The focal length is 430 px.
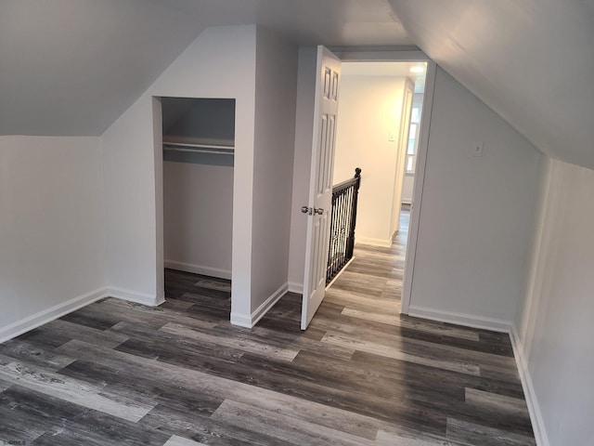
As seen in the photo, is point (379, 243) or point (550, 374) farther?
point (379, 243)

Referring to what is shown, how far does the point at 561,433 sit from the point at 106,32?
3005 mm

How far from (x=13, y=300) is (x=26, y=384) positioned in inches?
27.6

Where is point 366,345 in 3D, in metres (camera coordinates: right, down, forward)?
(0.49, 0.87, 3.02)

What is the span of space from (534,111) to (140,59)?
7.70 ft

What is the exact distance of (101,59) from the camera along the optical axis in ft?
8.41

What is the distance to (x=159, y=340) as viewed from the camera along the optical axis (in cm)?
295

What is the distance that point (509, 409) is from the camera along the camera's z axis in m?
2.38

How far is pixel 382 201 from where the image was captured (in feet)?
18.1

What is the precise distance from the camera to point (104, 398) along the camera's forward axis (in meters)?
2.32

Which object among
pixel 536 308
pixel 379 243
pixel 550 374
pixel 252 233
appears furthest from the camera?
pixel 379 243

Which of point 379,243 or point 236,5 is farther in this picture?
point 379,243

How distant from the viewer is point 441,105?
3160mm

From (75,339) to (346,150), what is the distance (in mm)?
3850

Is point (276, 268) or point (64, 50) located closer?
point (64, 50)

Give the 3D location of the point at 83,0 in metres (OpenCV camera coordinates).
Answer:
(-1.06, -1.10, 2.11)

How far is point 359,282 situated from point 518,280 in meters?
1.48

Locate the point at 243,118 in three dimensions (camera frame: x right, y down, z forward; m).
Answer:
(-0.37, -0.72, 2.92)

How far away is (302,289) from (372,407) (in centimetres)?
163

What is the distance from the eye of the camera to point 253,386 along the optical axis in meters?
2.48

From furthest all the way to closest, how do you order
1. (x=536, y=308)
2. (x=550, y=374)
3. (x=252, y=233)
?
(x=252, y=233)
(x=536, y=308)
(x=550, y=374)

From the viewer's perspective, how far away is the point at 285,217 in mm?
3691

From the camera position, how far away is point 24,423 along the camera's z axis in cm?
210
